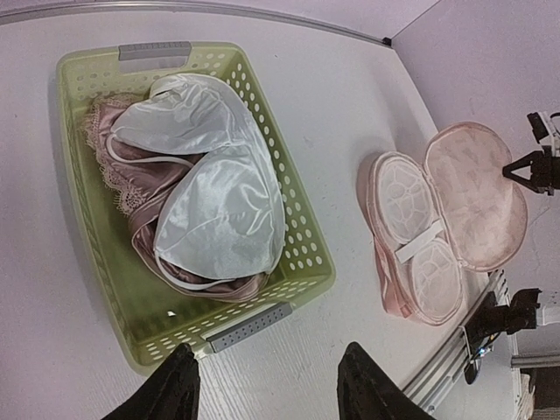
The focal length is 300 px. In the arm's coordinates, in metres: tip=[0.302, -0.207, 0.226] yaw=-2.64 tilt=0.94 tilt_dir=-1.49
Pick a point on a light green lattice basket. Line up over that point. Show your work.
Light green lattice basket: at (154, 318)
Going straight down, the gripper lands at: (165, 330)
Gap right in the picture ≈ -0.011 m
Gap up in the picture ≈ 0.011 m
Picture right, in the arm's axes = (cos(yaw), sin(yaw)) = (cos(-2.64), sin(-2.64)) = (-0.877, -0.481)
Picture up, in the arm's axes = (-sin(yaw), cos(yaw)) = (0.481, -0.877)
Move = gap right * picture right + gap up * picture up = -0.011 * (-0.877, -0.481) + 0.011 * (0.481, -0.877) = (0.015, -0.004) m
New position = tip + move = (0.302, -0.207) + (0.015, -0.004) = (0.317, -0.211) m
Distance to move = sqrt(0.015^2 + (-0.004)^2) = 0.016 m
Already lined up (within 0.02 m)? 0.016 < 0.02, so yes
